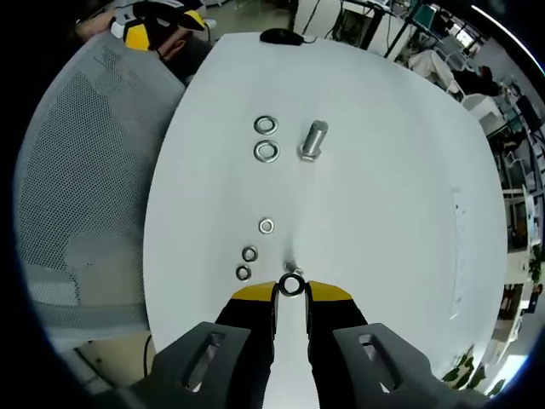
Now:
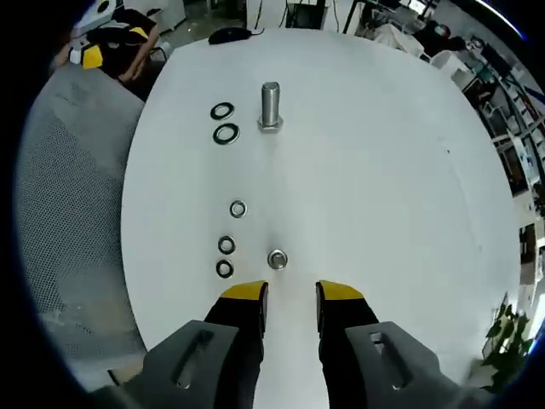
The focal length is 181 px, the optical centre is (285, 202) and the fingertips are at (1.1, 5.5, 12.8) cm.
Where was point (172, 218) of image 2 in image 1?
[201, 219]
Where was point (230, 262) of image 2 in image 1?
[249, 268]
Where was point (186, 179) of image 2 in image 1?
[219, 186]
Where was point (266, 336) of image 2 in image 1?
[276, 338]
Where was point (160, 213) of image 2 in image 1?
[189, 211]
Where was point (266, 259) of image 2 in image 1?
[282, 271]
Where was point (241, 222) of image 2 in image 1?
[266, 238]
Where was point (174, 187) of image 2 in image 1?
[207, 191]
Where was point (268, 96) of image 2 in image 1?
[315, 134]
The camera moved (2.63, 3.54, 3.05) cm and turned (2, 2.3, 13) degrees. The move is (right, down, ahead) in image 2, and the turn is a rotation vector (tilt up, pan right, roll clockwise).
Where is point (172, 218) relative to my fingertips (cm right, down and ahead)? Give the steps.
Match in image 1: (201, 219)
Lens distortion: too large to triangulate
Depth ≈ 18.2 cm
Right of the camera ≈ -13.3 cm
Down from the camera ≈ 1.8 cm
From the fingertips = (right, down, depth) - fingertips = (-13.3, 1.8, 18.2) - (1.1, 5.5, 12.8) = (-14.4, -3.7, 5.4) cm
Would closing now pinch that exact spot? no
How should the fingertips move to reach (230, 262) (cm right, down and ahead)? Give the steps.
Match in image 1: (249, 268)
Lens distortion: too large to triangulate
Depth ≈ 17.4 cm
Right of the camera ≈ -5.6 cm
Down from the camera ≈ 6.2 cm
From the fingertips = (right, down, depth) - fingertips = (-5.6, 6.2, 17.4) - (1.1, 5.5, 12.8) = (-6.7, 0.7, 4.6) cm
Would closing now pinch that exact spot? no
